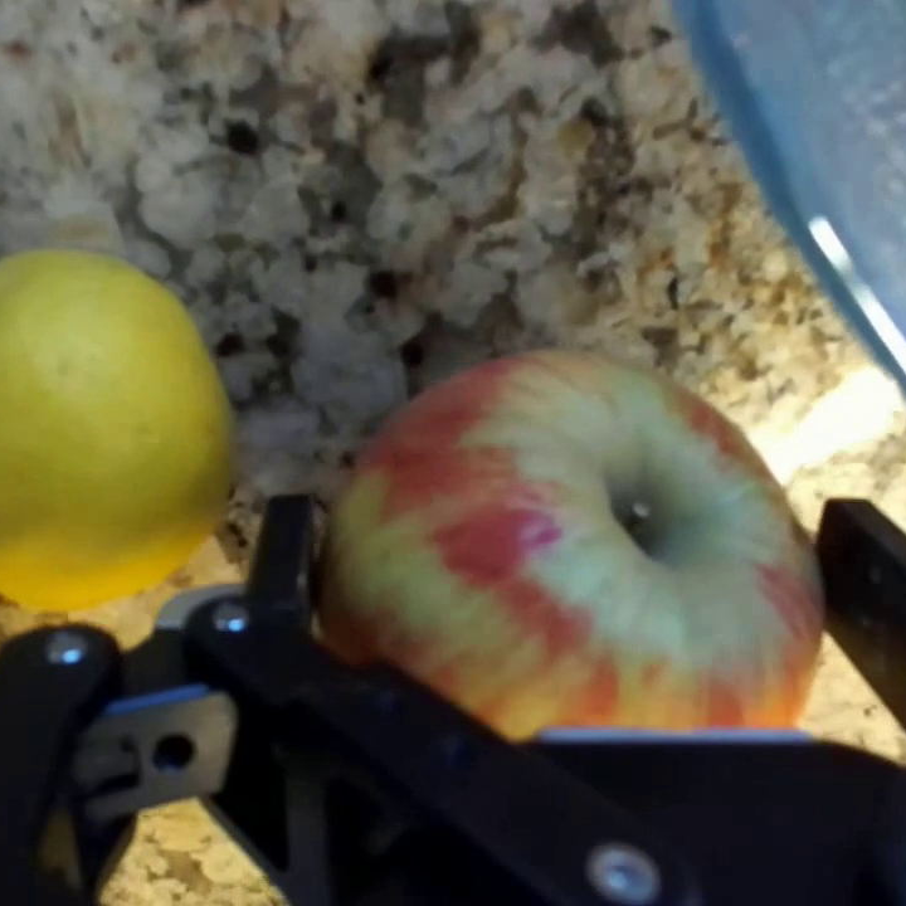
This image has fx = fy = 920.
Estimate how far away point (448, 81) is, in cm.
16.4
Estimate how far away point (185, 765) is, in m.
0.116
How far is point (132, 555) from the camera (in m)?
0.149
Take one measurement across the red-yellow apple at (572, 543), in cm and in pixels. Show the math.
Actual size ≈ 7.4 cm
Edge pixels: (325, 553), (804, 534)
Size in the image = √((804 - 325)² + (553 - 534)²) = 479 px
